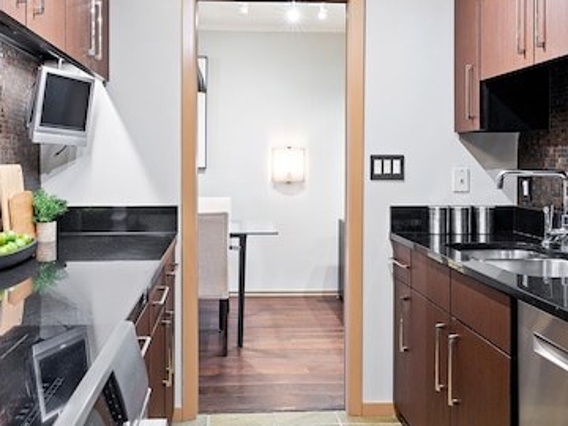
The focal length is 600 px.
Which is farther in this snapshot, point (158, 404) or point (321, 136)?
point (321, 136)

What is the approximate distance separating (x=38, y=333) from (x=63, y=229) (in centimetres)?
175

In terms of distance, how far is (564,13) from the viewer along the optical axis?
197 cm

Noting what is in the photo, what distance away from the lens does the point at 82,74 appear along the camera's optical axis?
2.71 m

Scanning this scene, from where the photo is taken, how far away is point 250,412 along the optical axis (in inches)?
119

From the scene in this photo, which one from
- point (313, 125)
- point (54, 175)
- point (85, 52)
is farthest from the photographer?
point (313, 125)

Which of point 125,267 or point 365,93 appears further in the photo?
point 365,93

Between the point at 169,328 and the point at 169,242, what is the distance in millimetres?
367

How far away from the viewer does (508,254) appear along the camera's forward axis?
252 cm

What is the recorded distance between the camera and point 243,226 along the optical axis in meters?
4.42

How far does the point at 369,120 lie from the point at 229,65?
2.83 meters

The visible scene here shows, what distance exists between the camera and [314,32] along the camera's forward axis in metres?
5.48

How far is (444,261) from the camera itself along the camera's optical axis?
2.19m

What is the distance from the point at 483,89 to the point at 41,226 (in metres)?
1.99

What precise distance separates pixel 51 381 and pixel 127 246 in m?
1.54

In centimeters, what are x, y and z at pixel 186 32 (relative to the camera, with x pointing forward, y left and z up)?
(281, 46, 86)

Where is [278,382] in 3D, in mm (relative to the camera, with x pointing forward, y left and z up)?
(3388, 32, -934)

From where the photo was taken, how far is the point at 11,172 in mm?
2359

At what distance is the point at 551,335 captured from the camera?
152cm

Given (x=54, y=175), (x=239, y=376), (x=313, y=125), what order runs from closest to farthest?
1. (x=54, y=175)
2. (x=239, y=376)
3. (x=313, y=125)

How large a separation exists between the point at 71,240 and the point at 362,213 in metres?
1.35

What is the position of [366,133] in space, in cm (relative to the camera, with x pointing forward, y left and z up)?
(291, -40, 39)

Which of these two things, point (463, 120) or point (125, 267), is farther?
point (463, 120)
